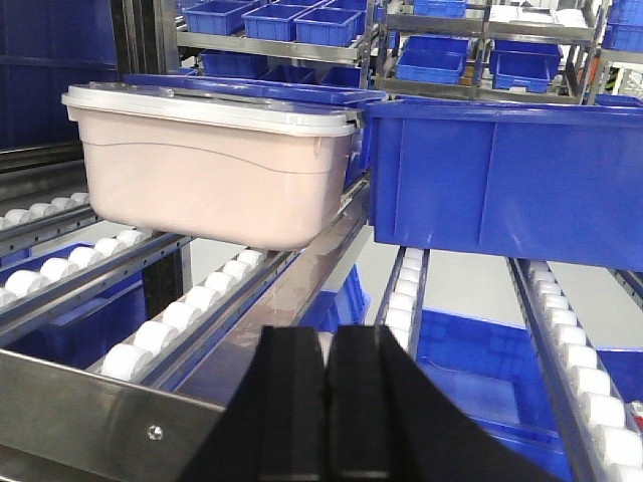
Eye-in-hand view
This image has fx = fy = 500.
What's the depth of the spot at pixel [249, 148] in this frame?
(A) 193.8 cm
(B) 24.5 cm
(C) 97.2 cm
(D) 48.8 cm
D
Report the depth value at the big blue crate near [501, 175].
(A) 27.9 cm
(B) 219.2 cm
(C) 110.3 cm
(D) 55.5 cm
D
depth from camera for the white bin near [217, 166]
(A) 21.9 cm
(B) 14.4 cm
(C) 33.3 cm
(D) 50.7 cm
D
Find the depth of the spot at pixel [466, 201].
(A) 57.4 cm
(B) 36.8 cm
A
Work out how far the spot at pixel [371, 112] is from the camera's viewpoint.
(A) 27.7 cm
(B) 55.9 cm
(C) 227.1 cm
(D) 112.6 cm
B
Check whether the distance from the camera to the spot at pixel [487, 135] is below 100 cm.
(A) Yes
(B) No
A
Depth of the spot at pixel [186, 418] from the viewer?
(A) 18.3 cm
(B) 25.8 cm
B
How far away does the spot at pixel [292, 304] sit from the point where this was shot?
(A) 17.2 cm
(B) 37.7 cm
B
